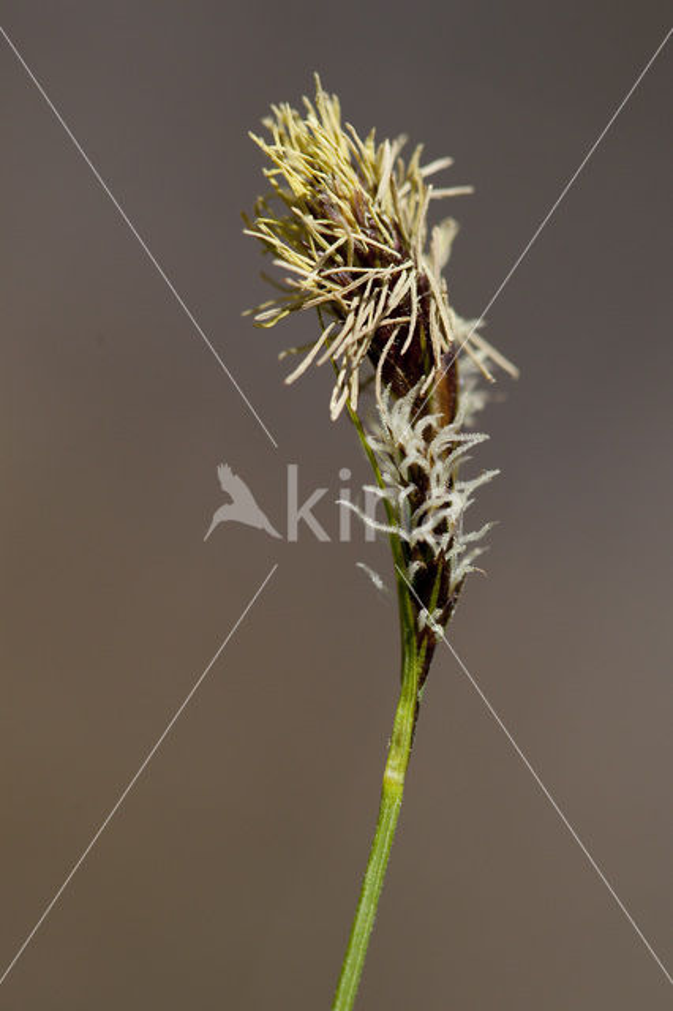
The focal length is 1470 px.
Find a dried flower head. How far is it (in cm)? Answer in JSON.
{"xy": [384, 329], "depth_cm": 5.9}
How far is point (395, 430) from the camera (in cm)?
5.8
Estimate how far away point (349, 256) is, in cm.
5.9
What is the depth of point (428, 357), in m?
0.060
